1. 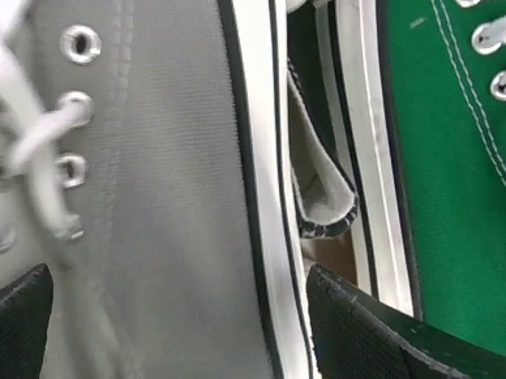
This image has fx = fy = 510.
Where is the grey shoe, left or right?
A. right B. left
B

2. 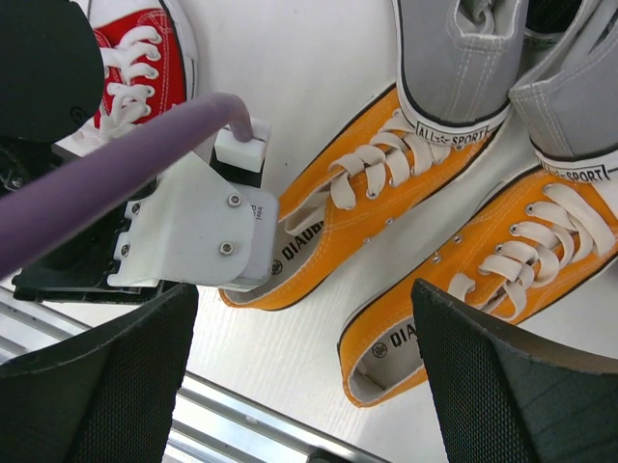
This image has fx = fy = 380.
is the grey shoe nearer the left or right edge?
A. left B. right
B

